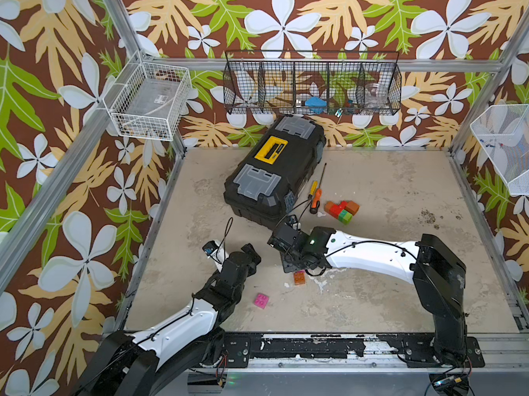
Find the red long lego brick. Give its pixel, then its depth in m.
(336, 209), 1.024 m
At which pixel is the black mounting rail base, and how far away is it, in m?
(413, 352), 0.754 m
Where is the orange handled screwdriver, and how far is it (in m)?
(317, 197), 1.057 m
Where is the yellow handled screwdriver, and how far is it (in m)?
(314, 186), 1.092 m
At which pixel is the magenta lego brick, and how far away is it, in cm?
(261, 300), 82.5 cm
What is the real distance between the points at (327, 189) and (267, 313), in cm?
48.5
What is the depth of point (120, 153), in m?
0.862
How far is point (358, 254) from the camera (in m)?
0.558
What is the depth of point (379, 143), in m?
1.257
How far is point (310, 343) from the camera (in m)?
0.776
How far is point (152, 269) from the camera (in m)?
0.906
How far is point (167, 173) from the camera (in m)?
1.183
